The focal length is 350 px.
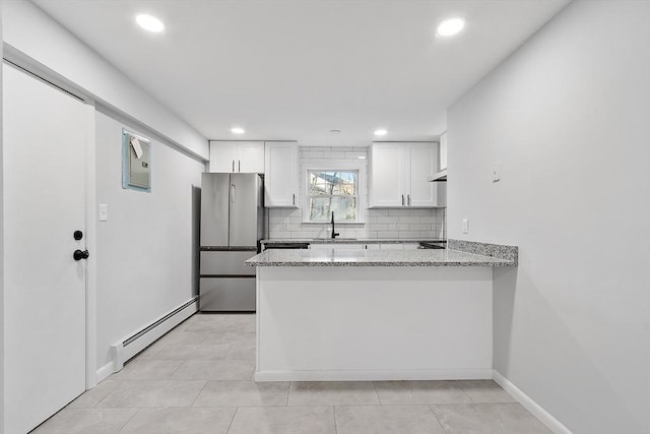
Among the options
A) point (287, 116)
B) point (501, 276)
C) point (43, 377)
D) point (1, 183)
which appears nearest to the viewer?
point (1, 183)

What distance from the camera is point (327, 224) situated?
5.20m

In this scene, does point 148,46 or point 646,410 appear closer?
point 646,410

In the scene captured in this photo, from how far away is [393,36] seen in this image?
2.13 metres

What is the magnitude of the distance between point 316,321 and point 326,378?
0.41 metres

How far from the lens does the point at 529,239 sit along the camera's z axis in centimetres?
210

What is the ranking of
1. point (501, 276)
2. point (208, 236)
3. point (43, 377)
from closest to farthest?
point (43, 377), point (501, 276), point (208, 236)

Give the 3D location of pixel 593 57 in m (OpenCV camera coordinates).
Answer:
(1.28, -0.76, 1.66)

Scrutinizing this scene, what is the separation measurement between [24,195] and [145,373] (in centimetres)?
151

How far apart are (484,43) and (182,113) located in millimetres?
2855

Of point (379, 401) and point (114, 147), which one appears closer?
point (379, 401)

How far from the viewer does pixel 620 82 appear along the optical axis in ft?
4.99

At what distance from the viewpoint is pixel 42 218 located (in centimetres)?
197

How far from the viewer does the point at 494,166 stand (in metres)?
2.48

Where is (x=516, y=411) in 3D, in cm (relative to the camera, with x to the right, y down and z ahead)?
(115, 117, 209)

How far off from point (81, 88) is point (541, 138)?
2860 mm

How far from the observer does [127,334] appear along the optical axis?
9.25ft

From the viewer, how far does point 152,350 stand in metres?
3.07

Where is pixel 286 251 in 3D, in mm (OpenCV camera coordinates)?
(-312, 283, 2842)

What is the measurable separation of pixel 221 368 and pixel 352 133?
303cm

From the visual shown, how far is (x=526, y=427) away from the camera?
1.92 meters

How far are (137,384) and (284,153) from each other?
127 inches

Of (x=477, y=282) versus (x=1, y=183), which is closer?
(x=1, y=183)
